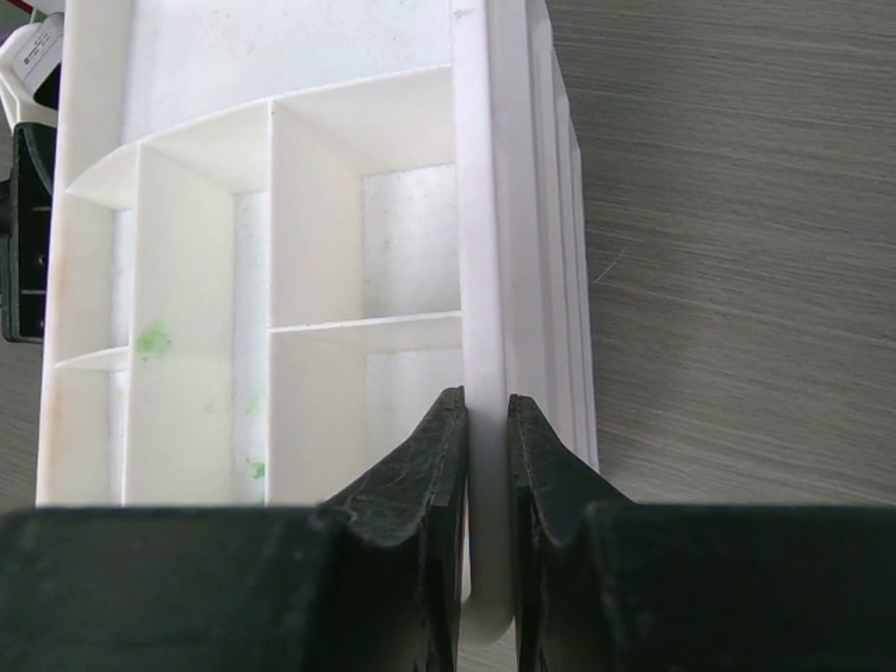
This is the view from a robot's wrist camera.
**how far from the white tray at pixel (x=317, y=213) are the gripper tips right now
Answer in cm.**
The fingertips are 9.5 cm from the white tray at pixel (x=317, y=213).

